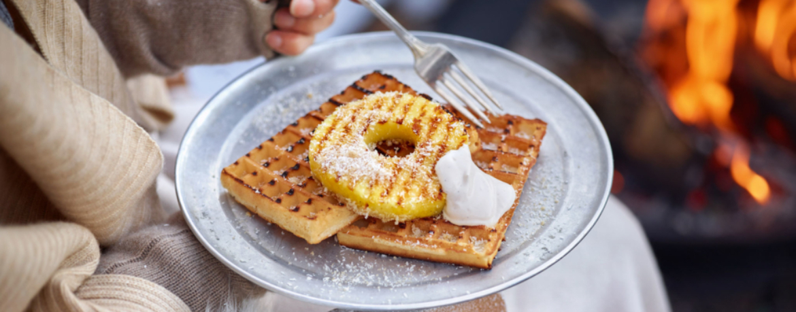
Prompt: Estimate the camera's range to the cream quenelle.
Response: 40.6 cm

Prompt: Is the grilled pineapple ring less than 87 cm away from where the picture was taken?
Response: yes

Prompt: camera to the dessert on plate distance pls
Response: 40.8 cm

